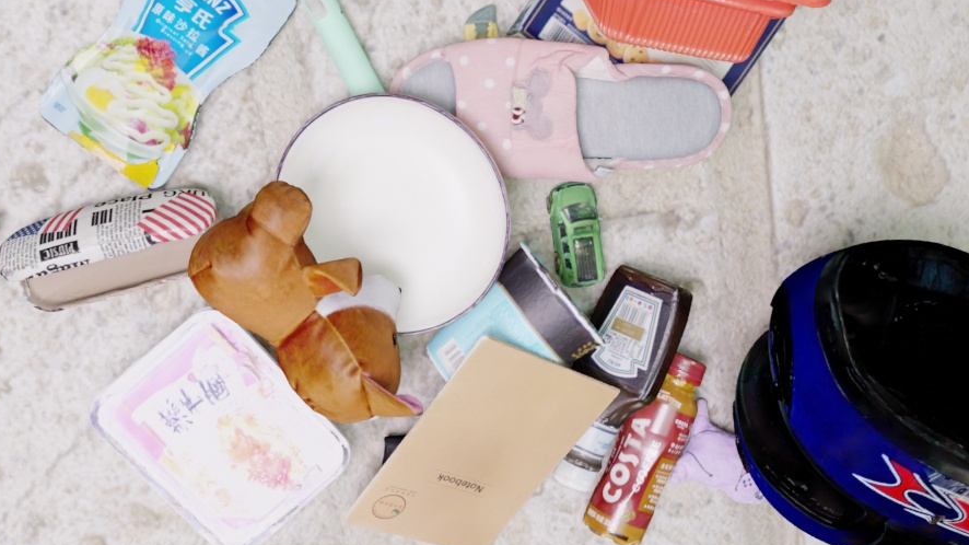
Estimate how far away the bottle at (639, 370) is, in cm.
86.9
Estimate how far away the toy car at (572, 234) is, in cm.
85.8
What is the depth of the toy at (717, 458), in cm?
92.6
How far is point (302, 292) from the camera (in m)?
0.694
